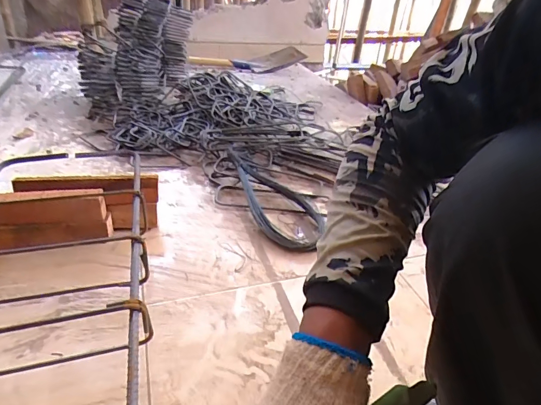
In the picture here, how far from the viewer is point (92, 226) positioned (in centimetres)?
80.2

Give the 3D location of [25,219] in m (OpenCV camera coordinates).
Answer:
(-0.475, 0.034, 0.752)

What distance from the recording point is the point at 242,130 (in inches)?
48.06

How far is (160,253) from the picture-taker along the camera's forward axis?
31.10 inches

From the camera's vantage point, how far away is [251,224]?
2.983ft

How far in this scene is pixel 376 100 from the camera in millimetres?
2186

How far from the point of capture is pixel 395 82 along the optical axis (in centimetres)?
228.1

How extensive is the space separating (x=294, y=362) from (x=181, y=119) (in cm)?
114.7

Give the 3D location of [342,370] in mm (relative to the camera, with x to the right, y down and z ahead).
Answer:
(44, 103, 236)

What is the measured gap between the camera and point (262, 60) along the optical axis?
253.6cm

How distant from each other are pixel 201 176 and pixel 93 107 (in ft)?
1.90

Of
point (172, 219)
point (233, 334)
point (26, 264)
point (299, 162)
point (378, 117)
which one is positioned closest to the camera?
point (378, 117)

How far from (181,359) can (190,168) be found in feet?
2.04

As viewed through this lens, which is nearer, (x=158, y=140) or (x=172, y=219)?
(x=172, y=219)

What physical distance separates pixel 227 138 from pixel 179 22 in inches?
32.87

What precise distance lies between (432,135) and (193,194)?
0.76 meters

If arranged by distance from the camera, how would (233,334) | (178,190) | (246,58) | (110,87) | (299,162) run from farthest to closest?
(246,58) → (110,87) → (299,162) → (178,190) → (233,334)

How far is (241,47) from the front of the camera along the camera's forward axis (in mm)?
2394

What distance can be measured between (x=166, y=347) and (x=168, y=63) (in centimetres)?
138.2

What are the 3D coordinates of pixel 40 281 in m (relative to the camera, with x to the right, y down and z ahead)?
(-0.424, 0.147, 0.713)

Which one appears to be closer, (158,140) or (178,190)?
(178,190)

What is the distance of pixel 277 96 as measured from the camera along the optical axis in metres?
1.81

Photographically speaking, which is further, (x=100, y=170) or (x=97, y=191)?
(x=100, y=170)
